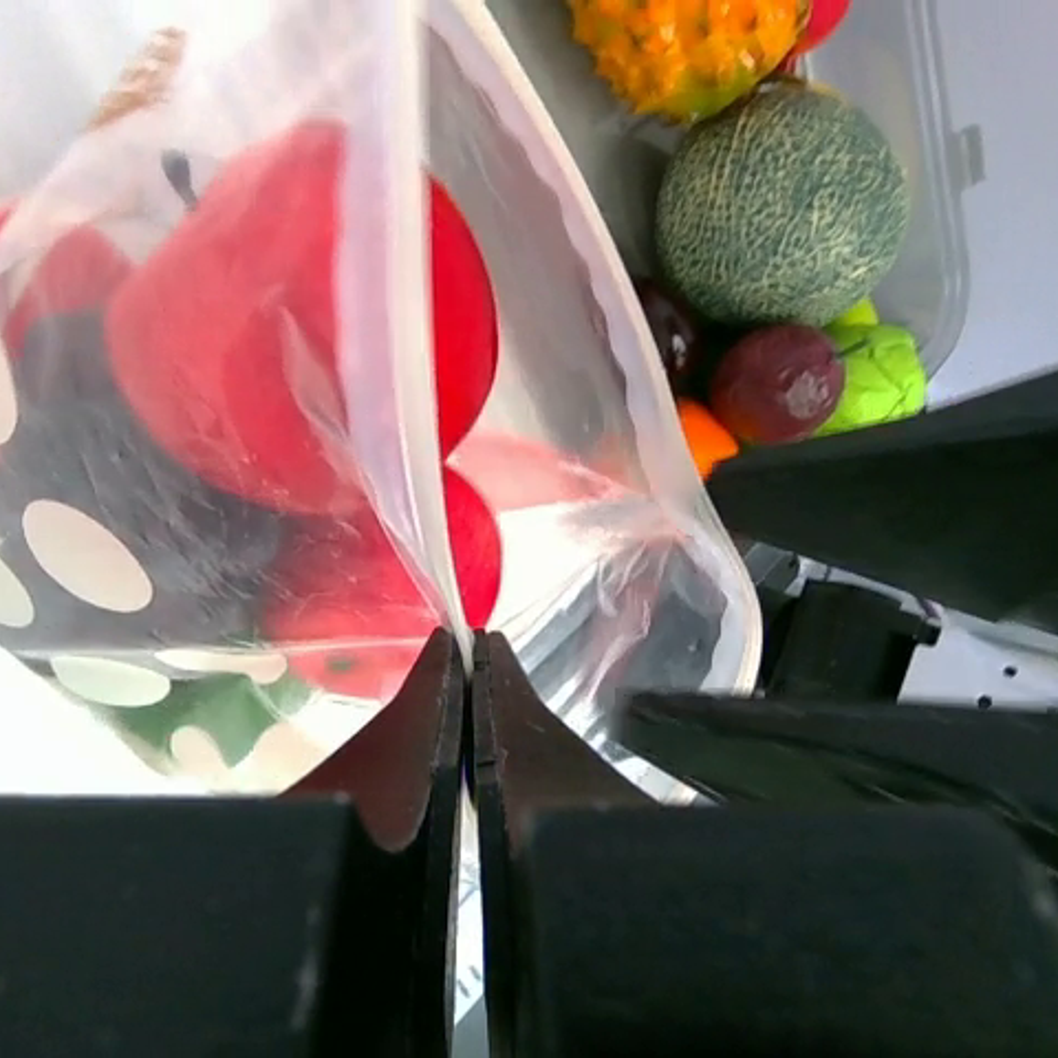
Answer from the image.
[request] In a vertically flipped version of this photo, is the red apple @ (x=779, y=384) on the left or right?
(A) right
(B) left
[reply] (A)
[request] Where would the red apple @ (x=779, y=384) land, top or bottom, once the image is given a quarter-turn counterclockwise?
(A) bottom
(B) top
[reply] (B)
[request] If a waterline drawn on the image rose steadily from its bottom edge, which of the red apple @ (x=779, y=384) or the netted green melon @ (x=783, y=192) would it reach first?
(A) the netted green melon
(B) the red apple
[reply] (B)
